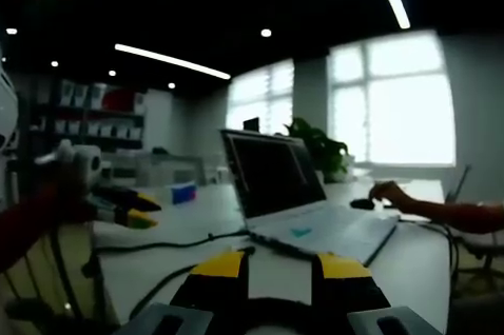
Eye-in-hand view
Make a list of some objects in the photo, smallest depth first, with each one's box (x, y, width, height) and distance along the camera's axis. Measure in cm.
silver laptop: [221, 130, 177, 134]; 55.6 cm
green potted plant: [285, 117, 63, 65]; 92.9 cm
dark shelf: [85, 136, 57, 13]; 362.7 cm

